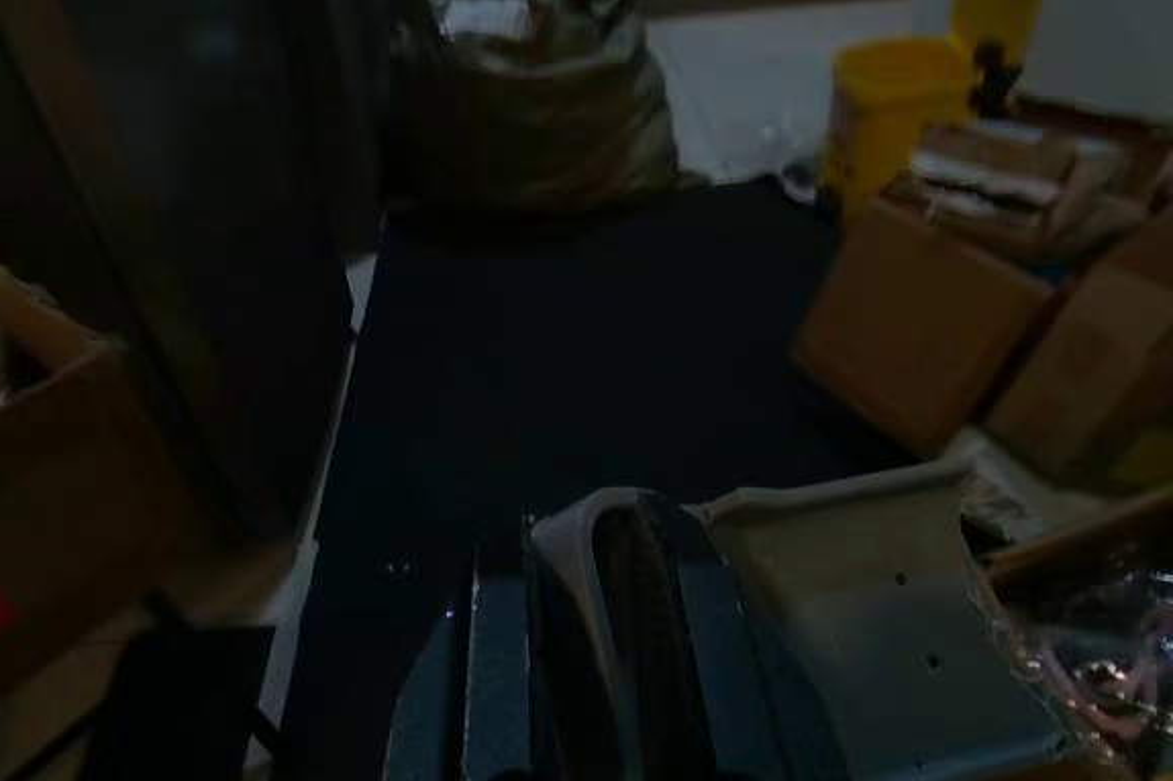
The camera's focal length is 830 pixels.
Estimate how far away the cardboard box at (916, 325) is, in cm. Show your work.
Real span ~ 22.5 cm
Endpoints: (866, 416), (962, 244)
Span in the image = sqrt((962 - 866)**2 + (416 - 244)**2) = 197 px
Distance from the camera = focal length * real span / span in the image = 830 * 22.5 / 197 = 94.8 cm
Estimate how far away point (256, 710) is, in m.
0.827
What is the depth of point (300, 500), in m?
1.103
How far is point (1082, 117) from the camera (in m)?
0.959
